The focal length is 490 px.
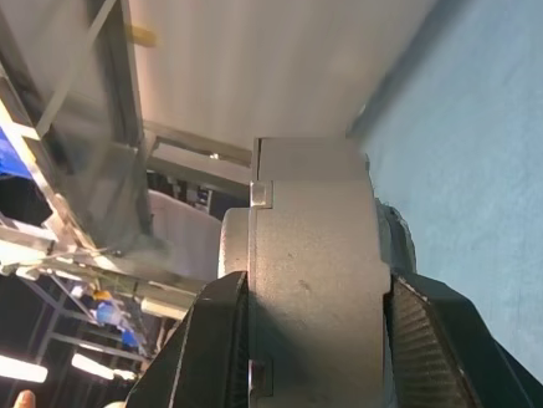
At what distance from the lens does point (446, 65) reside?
0.56 meters

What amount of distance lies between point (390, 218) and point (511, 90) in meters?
0.34

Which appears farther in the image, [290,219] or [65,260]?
[65,260]

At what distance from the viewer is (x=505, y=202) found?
0.36m

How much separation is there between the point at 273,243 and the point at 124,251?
0.90m

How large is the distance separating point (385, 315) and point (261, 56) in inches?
30.54

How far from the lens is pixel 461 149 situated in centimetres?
45.2

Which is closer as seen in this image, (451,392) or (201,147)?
(451,392)

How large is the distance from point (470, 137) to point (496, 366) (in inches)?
16.25

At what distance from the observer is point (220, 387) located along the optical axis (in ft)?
0.21

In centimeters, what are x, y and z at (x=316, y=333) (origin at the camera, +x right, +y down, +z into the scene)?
(0.8, 2.4, 8.8)

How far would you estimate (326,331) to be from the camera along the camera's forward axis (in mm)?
88

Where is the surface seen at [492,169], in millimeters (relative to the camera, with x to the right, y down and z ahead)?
(172, -26, 387)

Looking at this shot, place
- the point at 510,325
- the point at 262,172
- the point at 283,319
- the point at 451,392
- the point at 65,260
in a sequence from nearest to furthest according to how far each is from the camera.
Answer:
the point at 451,392 → the point at 283,319 → the point at 262,172 → the point at 510,325 → the point at 65,260

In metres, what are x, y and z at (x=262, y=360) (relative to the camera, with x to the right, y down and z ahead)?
(-0.002, 0.028, 0.087)

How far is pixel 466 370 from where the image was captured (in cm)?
6.5

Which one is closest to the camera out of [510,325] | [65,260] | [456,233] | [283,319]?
[283,319]

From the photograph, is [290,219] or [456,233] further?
[456,233]

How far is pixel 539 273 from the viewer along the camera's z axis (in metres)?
0.29

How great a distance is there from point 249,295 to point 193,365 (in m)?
0.02

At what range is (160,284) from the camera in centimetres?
94.5

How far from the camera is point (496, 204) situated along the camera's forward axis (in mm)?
367

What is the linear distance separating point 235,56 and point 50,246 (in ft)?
1.56
